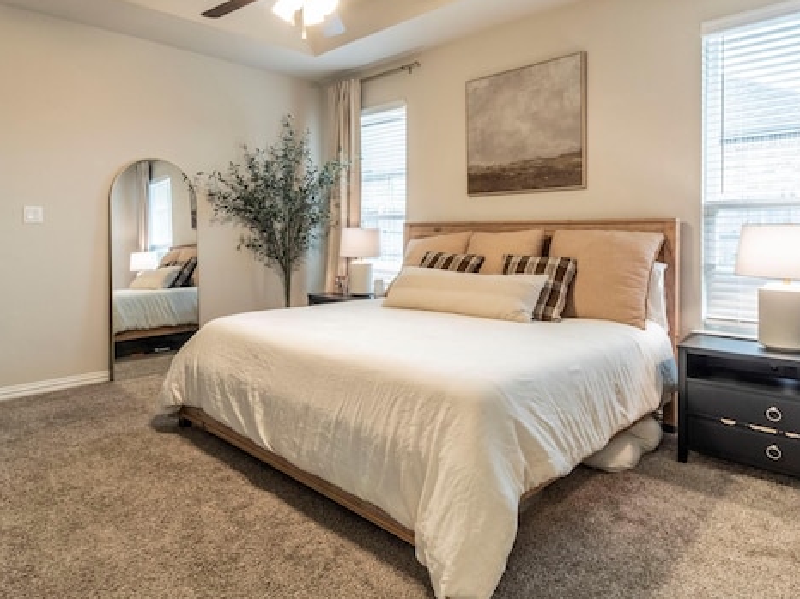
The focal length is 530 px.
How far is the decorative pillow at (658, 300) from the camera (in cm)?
290.2
